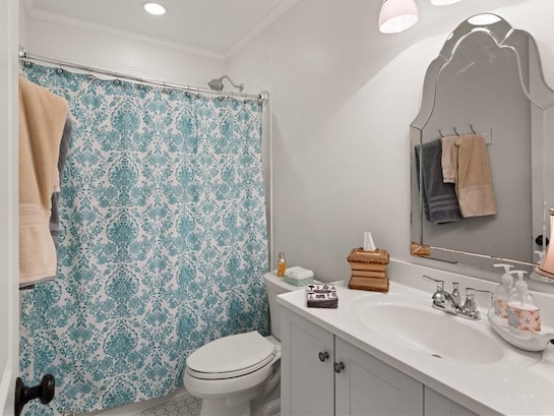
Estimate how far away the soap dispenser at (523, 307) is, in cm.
90.6
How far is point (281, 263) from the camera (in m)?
1.981
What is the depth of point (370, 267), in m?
1.389
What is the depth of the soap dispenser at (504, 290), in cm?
99.8
